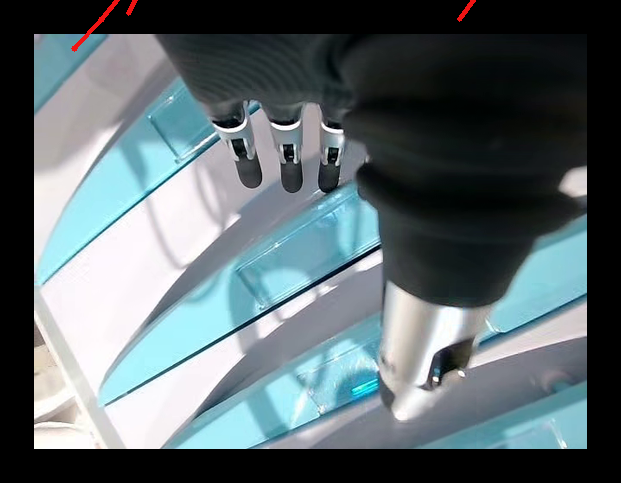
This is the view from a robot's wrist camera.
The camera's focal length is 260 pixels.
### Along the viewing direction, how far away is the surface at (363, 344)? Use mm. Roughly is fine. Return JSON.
{"estimate_mm": 138}

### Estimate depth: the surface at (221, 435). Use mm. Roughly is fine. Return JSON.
{"estimate_mm": 161}

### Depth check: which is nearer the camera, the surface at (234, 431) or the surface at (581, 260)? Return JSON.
{"estimate": "surface at (581, 260)"}

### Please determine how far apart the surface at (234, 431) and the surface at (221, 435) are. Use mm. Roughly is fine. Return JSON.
{"estimate_mm": 10}

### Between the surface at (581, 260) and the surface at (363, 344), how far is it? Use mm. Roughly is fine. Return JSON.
{"estimate_mm": 103}

